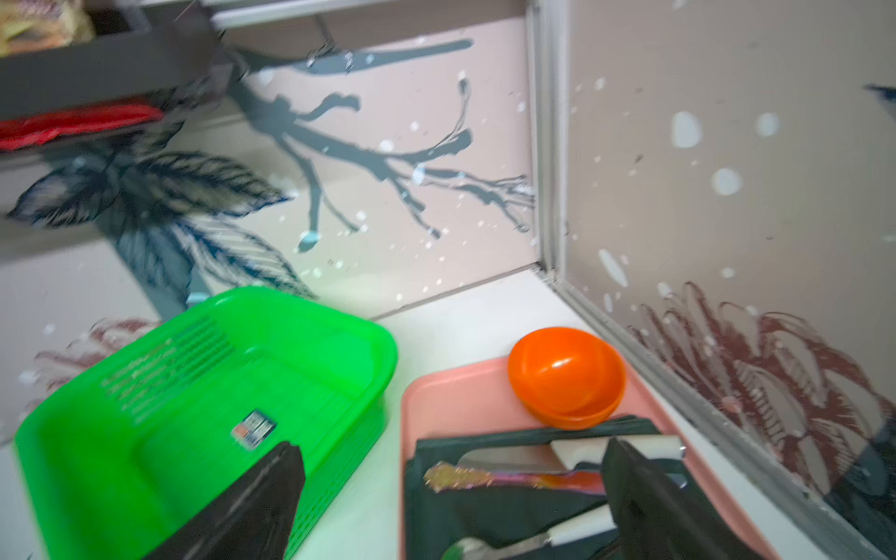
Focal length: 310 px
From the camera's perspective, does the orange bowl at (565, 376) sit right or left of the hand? Right
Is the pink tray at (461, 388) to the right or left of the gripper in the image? Right
